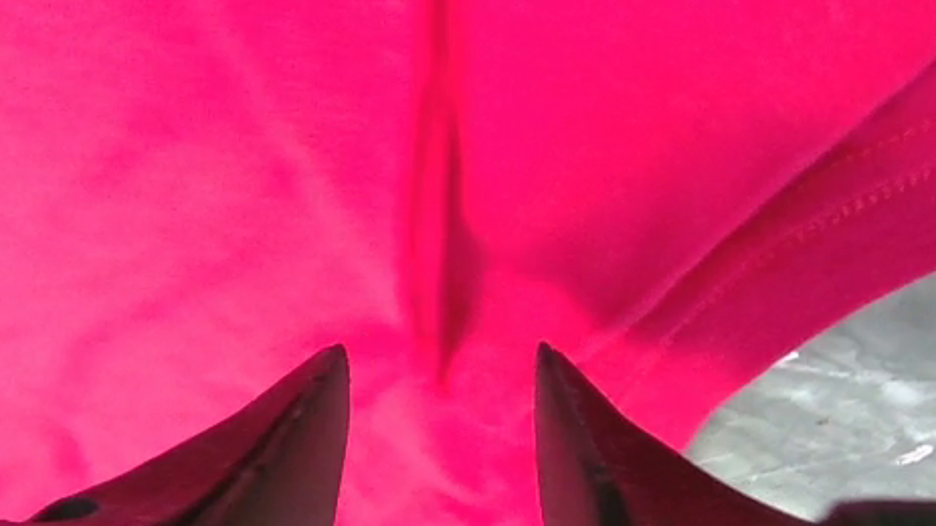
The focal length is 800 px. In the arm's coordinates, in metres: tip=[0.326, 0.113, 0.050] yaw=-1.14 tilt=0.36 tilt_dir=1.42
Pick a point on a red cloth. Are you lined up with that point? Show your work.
Red cloth: pixel (201, 88)
Where the gripper would land: (494, 251)
Error right in the image ≈ -0.066 m
Error up in the image ≈ 0.030 m
Image right, in the arm's axes = (cos(yaw), sin(yaw)) = (cos(-1.14), sin(-1.14)) = (0.418, -0.909)
Image up, in the arm's axes = (-sin(yaw), cos(yaw)) = (0.909, 0.418)
Move = error right × image right + error up × image up = -0.066 × (0.418, -0.909) + 0.030 × (0.909, 0.418) = (0.000, 0.073) m
Goal = tip + move = (0.326, 0.113) + (0.000, 0.073) = (0.326, 0.186) m
Length of the move = √(0.000² + 0.073²) = 0.073 m
Lined up (within 0.02 m)? 0.073 ≥ 0.02, so no
